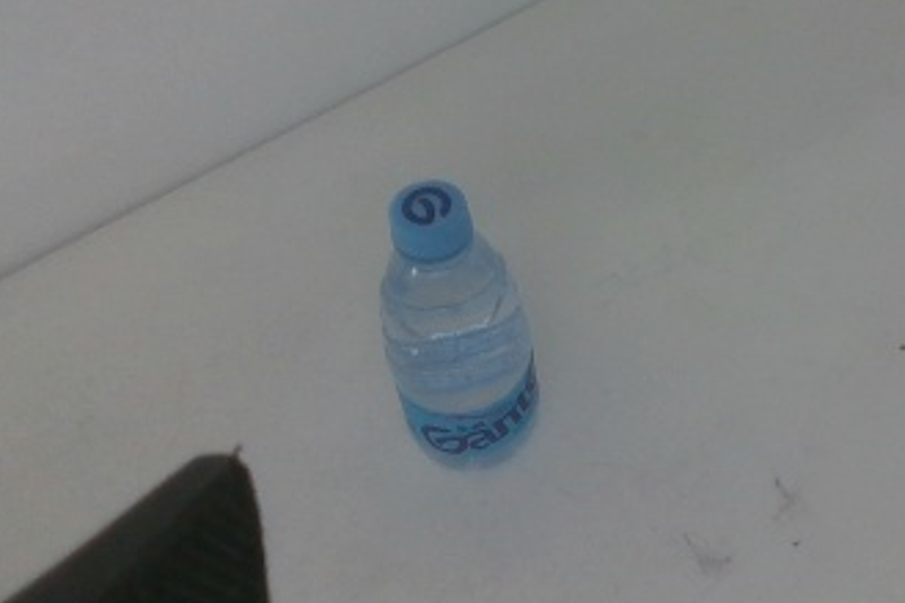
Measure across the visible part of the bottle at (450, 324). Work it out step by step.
True size ≈ 6.0 cm
Edge pixels: (386, 337), (521, 310)
Size in the image = √((521 − 386)² + (337 − 310)²) = 138 px
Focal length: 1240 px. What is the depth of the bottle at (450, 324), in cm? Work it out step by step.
Distance = focal length × true size / size in the image = 1240 × 6.0 / 138 = 53.9 cm
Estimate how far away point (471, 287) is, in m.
0.519
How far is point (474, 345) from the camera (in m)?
0.532
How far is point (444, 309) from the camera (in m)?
0.514
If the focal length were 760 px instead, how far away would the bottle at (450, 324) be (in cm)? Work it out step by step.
Distance = focal length × true size / size in the image = 760 × 6.0 / 138 = 33.0 cm
